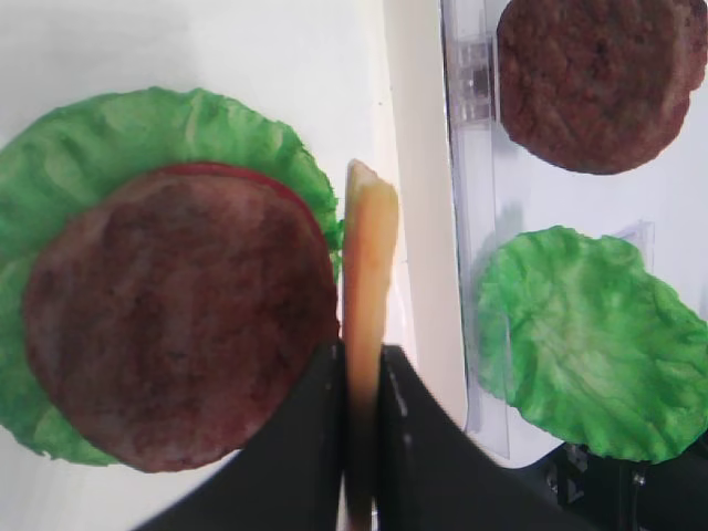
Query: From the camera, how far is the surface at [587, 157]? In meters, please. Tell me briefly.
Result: The camera is 0.227 meters from the surface at [587, 157].
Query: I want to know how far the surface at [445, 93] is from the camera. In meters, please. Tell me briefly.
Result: It's about 0.219 meters away.
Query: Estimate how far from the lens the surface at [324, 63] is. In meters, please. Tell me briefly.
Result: Close to 0.210 meters.
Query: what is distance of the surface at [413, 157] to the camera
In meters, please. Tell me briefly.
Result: It's about 0.233 meters away.
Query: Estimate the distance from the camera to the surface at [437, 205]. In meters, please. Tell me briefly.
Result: Somewhere near 0.235 meters.
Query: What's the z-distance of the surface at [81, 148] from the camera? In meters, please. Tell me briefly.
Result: Approximately 0.150 meters.
